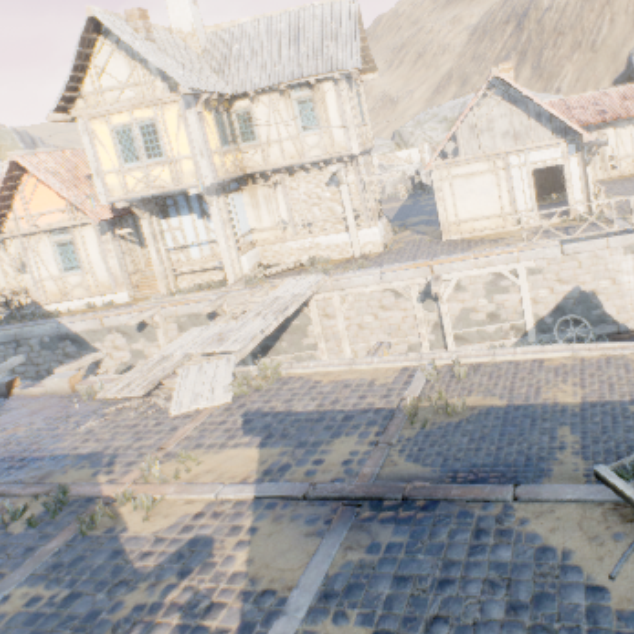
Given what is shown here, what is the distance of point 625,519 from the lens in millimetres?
6434

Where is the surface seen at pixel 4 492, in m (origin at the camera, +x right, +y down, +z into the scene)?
(-5.00, 2.75, 11.15)

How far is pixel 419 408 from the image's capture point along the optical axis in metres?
10.2

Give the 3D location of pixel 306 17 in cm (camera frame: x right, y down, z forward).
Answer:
(-43, -1178, 2186)

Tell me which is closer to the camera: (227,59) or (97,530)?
(97,530)

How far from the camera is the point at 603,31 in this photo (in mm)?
58556

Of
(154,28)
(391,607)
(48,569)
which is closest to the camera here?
(391,607)

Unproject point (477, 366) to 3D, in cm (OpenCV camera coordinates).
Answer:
(312, 92, 1112)

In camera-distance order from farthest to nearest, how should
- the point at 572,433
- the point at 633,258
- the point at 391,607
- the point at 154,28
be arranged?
1. the point at 154,28
2. the point at 633,258
3. the point at 572,433
4. the point at 391,607

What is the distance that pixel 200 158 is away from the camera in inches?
786

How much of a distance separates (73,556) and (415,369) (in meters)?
6.13

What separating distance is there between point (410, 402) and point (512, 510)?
3.19 meters

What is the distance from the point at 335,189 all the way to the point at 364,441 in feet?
49.3

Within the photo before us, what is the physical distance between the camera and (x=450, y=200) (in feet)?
71.3

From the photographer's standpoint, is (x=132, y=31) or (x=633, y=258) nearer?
(x=633, y=258)

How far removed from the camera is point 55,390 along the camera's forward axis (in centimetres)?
1556

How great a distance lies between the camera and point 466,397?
10095mm

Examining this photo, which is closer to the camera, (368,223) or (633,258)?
(633,258)

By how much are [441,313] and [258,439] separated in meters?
10.4

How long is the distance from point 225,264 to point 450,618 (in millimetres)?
17549

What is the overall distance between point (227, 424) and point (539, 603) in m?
6.85

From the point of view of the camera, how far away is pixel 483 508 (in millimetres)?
7316

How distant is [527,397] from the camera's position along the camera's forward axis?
31.3ft
